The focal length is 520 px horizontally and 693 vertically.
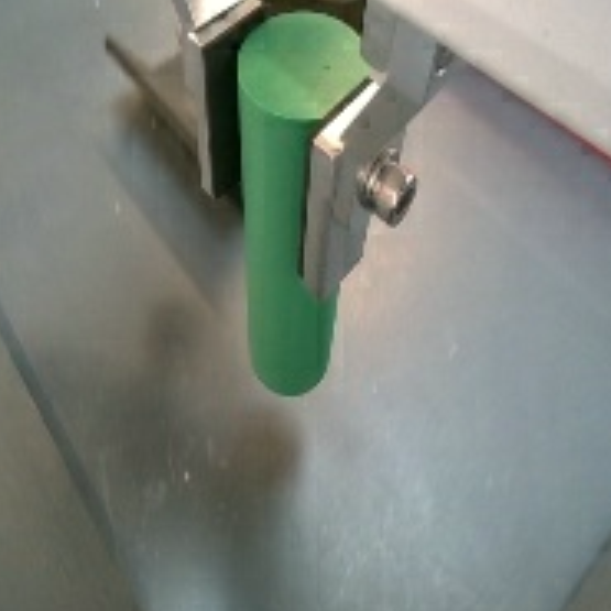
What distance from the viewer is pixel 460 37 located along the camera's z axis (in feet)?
0.237

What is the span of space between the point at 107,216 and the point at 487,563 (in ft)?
0.772

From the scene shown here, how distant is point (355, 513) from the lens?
0.740ft

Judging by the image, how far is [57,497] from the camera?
19.9 centimetres

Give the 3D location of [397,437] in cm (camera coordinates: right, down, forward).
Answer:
(4.2, 4.6, 24.3)

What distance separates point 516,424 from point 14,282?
0.860 feet

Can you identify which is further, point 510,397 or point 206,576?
point 510,397

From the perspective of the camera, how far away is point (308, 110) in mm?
120

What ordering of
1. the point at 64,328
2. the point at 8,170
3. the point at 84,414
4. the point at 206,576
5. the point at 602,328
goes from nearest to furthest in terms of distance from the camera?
the point at 206,576 < the point at 84,414 < the point at 64,328 < the point at 602,328 < the point at 8,170

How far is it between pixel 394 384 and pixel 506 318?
0.069 m

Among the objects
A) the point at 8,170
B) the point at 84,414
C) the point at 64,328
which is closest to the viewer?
the point at 84,414

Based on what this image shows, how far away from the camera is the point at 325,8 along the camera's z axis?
0.298m

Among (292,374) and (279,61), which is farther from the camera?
(292,374)

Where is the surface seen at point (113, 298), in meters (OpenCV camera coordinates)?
(-0.102, -0.003, 0.265)

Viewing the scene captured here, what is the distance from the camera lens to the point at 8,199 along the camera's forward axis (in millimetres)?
292

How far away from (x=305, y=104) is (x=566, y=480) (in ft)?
0.625

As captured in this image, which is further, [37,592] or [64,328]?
[64,328]

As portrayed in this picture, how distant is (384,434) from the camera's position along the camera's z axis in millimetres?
243

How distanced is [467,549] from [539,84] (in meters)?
0.187

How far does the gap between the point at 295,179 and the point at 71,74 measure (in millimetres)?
286

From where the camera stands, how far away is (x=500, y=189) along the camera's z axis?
1.044 ft

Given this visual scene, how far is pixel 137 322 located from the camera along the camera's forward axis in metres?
0.260

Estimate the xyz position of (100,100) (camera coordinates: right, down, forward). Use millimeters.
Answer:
(-138, -104, 335)
